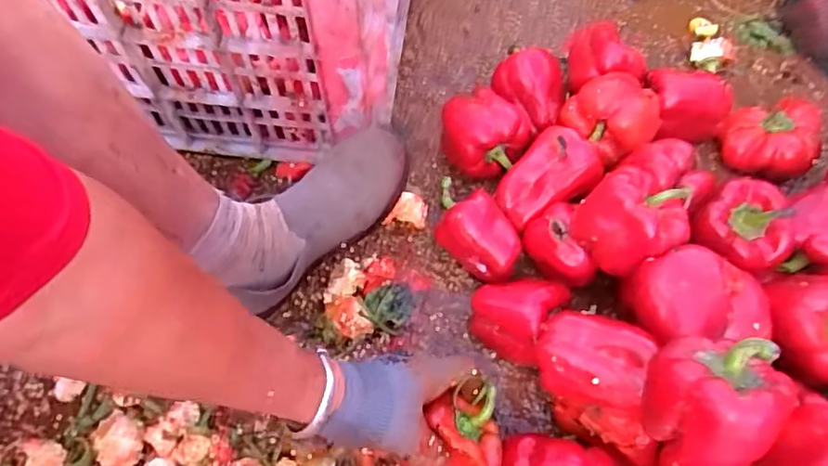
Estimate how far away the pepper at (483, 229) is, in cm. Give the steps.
Endpoints: (441, 182), (518, 258)
Actual span ≈ 10.6 cm
Apparent span = √((518 − 441)² + (258 − 182)²) = 108 px
Focal length ≈ 600 px
Depth = focal length × actual span ÷ apparent span = 600 × 10.6 ÷ 108 = 58.9 cm
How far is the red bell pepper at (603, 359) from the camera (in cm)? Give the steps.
Endpoints: (534, 349), (658, 349)
Actual span ≈ 9.7 cm
Apparent span = 658 − 534 = 124 px
Depth = focal length × actual span ÷ apparent span = 600 × 9.7 ÷ 124 = 46.9 cm
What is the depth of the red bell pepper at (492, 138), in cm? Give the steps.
Endpoints: (441, 132), (533, 133)
Actual span ≈ 9.6 cm
Apparent span = √((533 − 441)² + (133 − 132)²) = 92 px
Depth = focal length × actual span ÷ apparent span = 600 × 9.6 ÷ 92 = 62.6 cm
